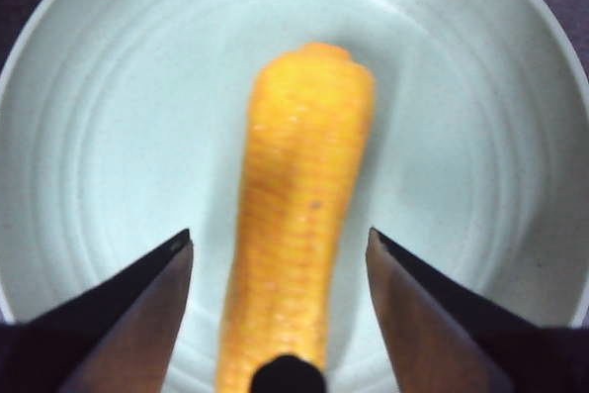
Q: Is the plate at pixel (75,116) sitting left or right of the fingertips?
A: Left.
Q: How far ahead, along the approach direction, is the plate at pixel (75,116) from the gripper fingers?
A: ~4.5 cm.
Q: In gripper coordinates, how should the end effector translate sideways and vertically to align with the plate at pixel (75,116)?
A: 7.6 cm to the left, 2.5 cm up.
